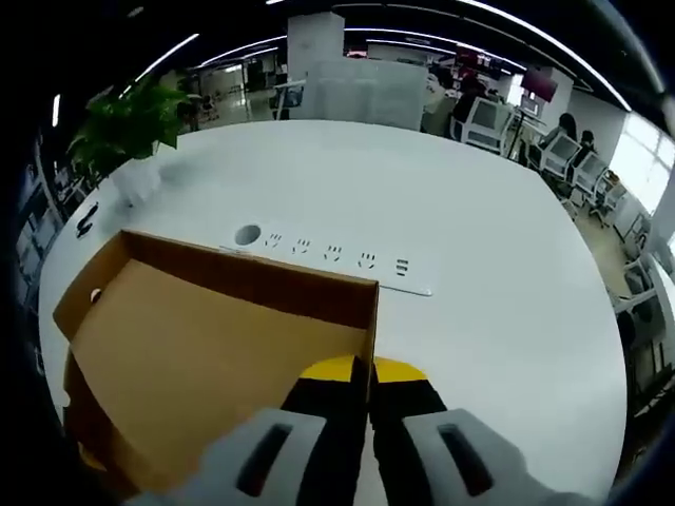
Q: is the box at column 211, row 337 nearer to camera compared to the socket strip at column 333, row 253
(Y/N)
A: Y
